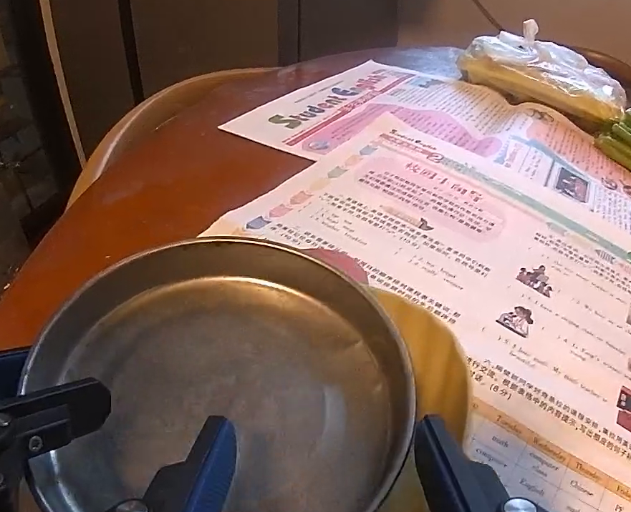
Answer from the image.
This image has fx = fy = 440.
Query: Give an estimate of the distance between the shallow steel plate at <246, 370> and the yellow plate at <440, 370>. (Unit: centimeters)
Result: around 7.0 cm
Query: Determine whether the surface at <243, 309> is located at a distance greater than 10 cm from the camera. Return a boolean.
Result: true
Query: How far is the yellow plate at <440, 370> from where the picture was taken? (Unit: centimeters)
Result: around 14.1 cm
